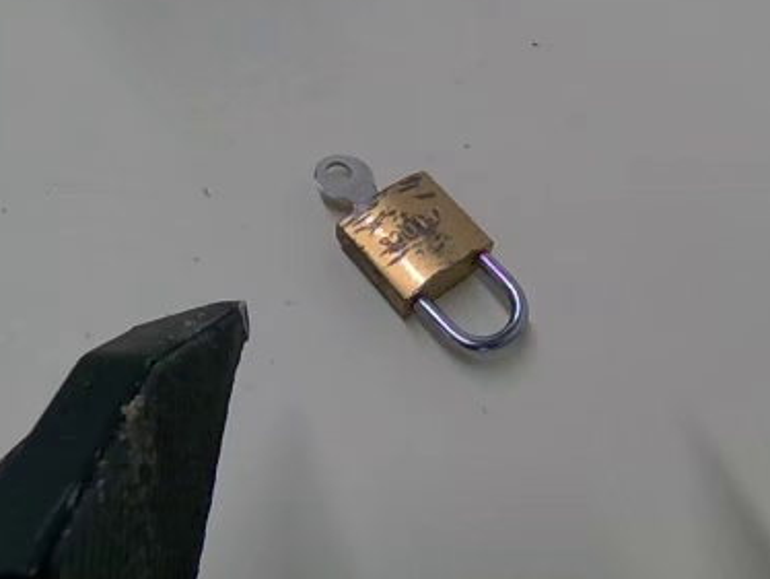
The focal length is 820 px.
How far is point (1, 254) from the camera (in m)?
0.16
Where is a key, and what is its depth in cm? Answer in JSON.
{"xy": [342, 182], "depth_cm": 18.0}
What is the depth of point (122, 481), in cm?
6.7
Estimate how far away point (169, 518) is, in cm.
7.7
